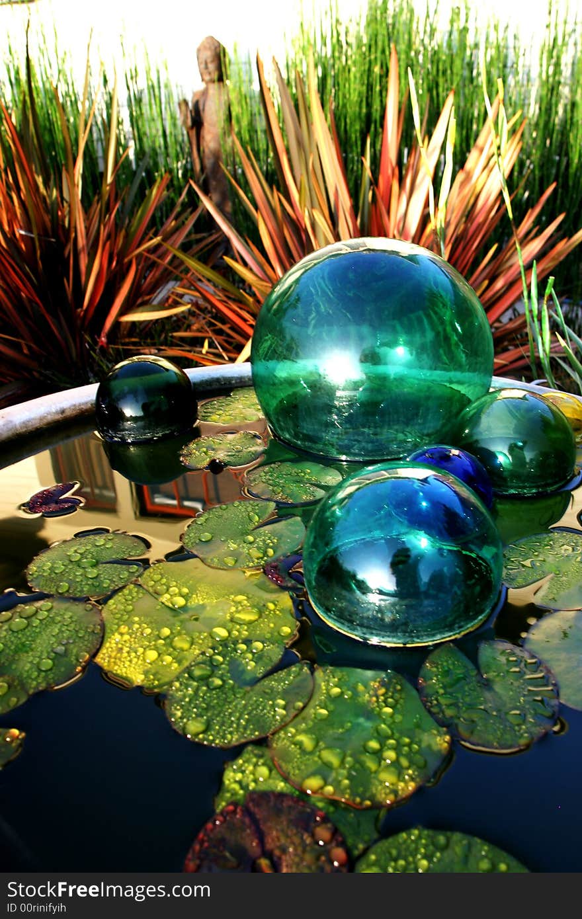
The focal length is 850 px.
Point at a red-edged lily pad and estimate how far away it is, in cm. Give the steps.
Location: (268, 838)
Edges: (195, 841), (342, 838)
Apparent span = sqrt((342 - 195)^2 + (841 - 838)^2) = 147 px
Real span: about 9.4 cm
Distance = focal length * real span / apparent span = 850 * 9.4 / 147 = 54.4 cm
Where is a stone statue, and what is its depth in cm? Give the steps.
Location: (209, 123)
Edges: (207, 37), (225, 215)
Apparent span = sqrt((225 - 207)^2 + (215 - 37)^2) = 179 px
Real span: about 54.2 cm
Distance = focal length * real span / apparent span = 850 * 54.2 / 179 = 257.4 cm
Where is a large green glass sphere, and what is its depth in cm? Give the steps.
Location: (369, 350)
Edges: (254, 383), (487, 319)
Apparent span = sqrt((487 - 254)^2 + (383 - 319)^2) = 242 px
Real span: about 25.6 cm
Distance = focal length * real span / apparent span = 850 * 25.6 / 242 = 89.9 cm
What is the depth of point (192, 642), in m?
0.687
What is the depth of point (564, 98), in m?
2.141
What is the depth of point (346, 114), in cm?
211.3
